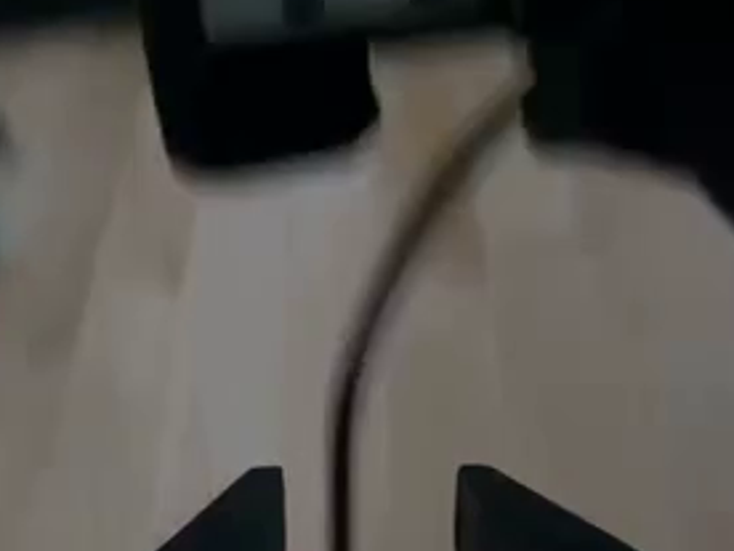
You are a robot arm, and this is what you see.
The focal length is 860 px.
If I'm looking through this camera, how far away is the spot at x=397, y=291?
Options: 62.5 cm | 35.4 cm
35.4 cm
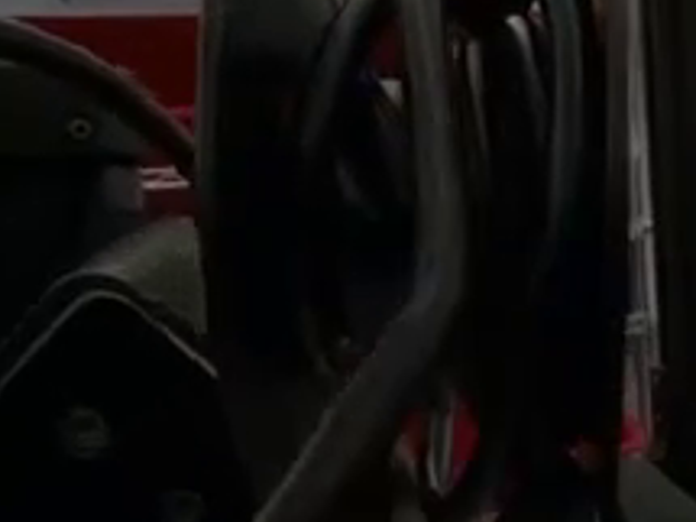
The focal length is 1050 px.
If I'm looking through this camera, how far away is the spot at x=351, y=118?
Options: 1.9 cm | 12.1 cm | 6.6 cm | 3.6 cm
12.1 cm
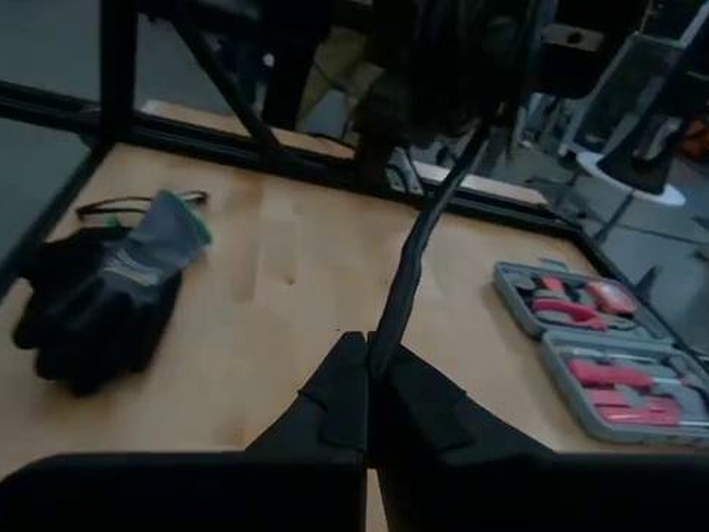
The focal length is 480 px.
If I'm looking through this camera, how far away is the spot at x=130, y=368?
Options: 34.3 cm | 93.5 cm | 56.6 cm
34.3 cm
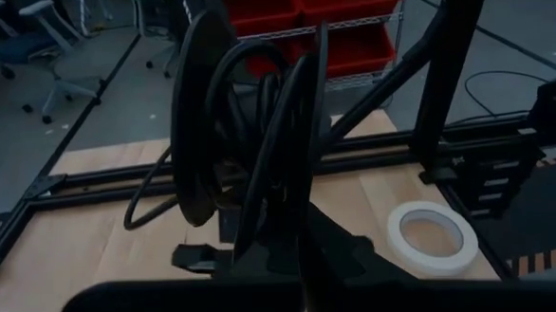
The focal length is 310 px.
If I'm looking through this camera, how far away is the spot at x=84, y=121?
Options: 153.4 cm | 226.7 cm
226.7 cm
